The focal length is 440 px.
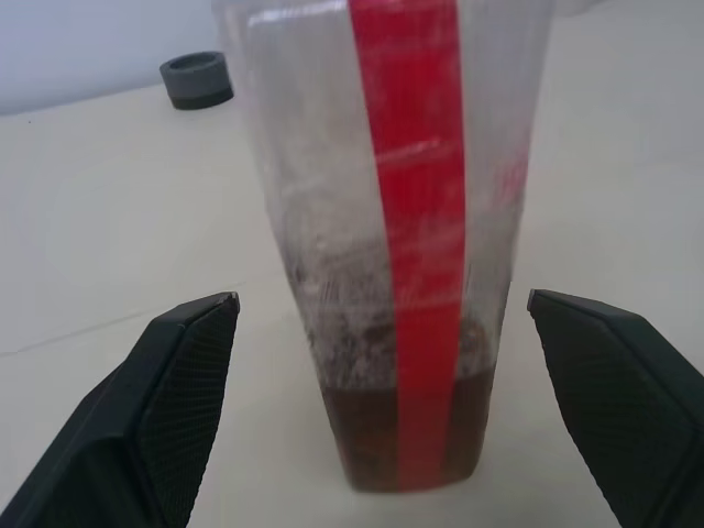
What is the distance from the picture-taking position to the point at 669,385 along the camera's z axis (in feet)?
0.20

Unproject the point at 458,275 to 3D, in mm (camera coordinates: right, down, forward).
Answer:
(21, 3, 89)

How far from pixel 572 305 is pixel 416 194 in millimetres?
39

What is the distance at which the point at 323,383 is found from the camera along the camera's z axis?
0.361ft

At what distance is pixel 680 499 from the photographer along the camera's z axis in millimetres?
61

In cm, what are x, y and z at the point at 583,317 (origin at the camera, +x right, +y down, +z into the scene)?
(4.2, 1.0, 8.1)

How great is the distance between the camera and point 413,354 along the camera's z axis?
0.10 meters

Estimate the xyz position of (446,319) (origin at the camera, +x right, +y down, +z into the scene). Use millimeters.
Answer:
(19, 12, 93)

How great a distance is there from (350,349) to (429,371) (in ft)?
0.06

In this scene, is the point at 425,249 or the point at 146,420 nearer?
the point at 146,420

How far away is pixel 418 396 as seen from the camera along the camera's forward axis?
106 millimetres

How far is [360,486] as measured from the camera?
0.442 feet

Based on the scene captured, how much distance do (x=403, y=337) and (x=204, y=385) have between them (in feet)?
0.14

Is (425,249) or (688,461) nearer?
(688,461)

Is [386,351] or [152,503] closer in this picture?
[152,503]

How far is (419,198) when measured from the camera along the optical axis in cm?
7.7

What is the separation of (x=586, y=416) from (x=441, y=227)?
0.04 metres

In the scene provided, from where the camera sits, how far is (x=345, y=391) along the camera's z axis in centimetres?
10.7

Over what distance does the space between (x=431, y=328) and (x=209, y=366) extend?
4.6cm

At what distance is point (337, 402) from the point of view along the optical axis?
0.365 feet

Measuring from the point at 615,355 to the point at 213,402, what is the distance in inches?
2.79
